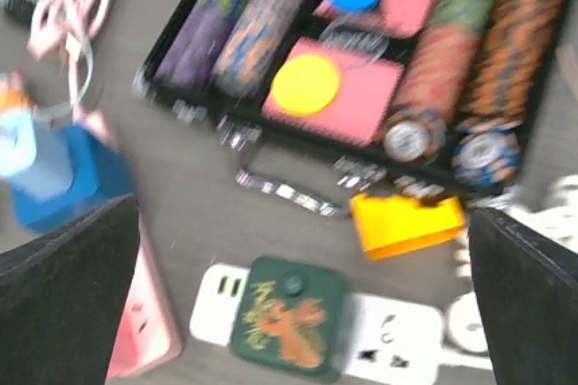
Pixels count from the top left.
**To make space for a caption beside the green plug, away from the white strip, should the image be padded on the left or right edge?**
Left.

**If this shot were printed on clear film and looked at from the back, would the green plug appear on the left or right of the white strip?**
Right.

